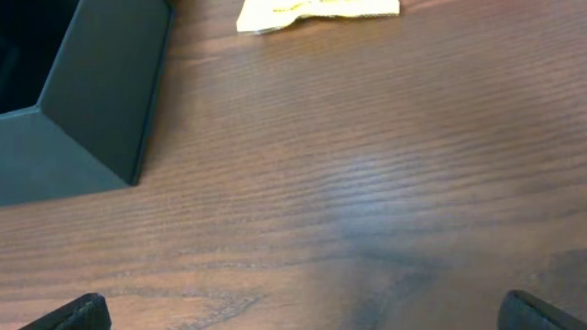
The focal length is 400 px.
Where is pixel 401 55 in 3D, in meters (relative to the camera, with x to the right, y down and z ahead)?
(0.069, -0.070, 0.256)

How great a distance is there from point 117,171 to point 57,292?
0.249 feet

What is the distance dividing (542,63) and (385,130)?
0.097 metres

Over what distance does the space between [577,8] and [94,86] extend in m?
0.289

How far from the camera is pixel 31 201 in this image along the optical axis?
10.60 inches

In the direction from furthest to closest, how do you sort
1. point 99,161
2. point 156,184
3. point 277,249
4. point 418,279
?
point 156,184
point 99,161
point 277,249
point 418,279

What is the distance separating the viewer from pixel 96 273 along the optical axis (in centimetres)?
22.8

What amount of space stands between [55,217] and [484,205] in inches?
10.02

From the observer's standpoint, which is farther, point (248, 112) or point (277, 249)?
point (248, 112)

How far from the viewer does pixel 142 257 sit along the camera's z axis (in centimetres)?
22.6

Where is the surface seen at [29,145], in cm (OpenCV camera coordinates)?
(-14.0, -1.0, 21.3)

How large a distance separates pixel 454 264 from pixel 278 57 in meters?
0.179

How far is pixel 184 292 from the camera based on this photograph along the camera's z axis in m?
0.208

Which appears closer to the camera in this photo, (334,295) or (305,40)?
(334,295)

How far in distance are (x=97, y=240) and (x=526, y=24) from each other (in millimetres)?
290

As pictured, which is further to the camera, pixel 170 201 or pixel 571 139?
pixel 170 201

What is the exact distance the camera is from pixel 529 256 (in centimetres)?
17.4

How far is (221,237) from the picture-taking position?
0.219m

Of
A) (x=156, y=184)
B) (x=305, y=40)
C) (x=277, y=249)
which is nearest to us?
(x=277, y=249)

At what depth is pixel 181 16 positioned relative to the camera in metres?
0.341

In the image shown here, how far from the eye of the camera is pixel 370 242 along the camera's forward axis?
0.644 feet

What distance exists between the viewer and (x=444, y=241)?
188 millimetres

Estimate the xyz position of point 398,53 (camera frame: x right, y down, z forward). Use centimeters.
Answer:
(6.7, -7.1, 25.7)
